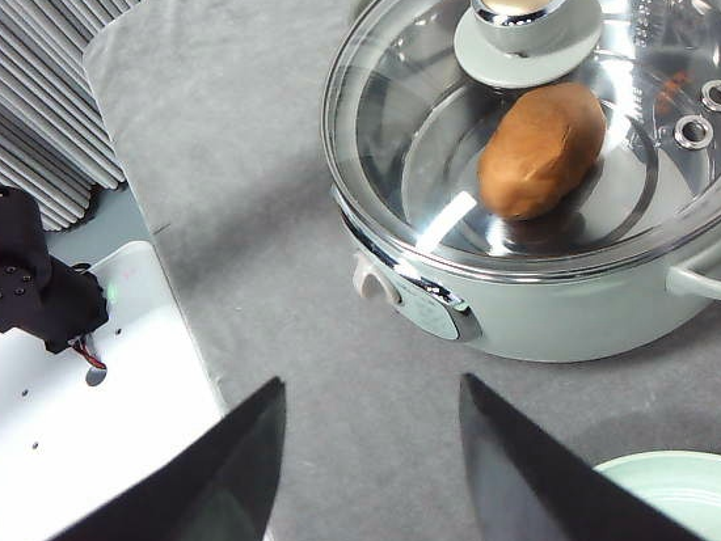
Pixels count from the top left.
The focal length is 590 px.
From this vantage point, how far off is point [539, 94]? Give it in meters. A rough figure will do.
0.35 m.
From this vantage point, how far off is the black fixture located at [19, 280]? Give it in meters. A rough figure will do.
0.42 m.
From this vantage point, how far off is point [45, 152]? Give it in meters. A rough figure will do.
1.54 m.
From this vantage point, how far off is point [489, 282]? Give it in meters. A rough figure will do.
0.28 m.
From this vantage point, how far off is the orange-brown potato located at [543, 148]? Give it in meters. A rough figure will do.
0.33 m.
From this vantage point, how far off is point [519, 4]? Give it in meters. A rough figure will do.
0.26 m.
